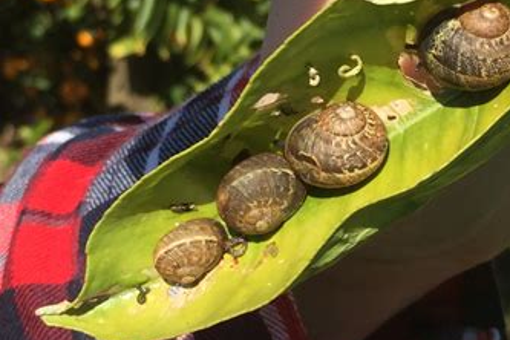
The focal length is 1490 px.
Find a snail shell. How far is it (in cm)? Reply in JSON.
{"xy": [475, 48], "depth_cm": 27.1}
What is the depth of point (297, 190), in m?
0.29
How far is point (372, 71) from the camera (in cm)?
28.4
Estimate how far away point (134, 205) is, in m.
0.27
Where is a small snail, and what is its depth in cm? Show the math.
Pixel: (337, 146)
Edges: (287, 158), (385, 132)
Apparent span = √((385 - 287)² + (158 - 132)²) = 101 px
Actual span ≈ 1.9 cm
Depth = focal length · actual span / apparent span = 1490 · 1.9 / 101 = 28.0 cm
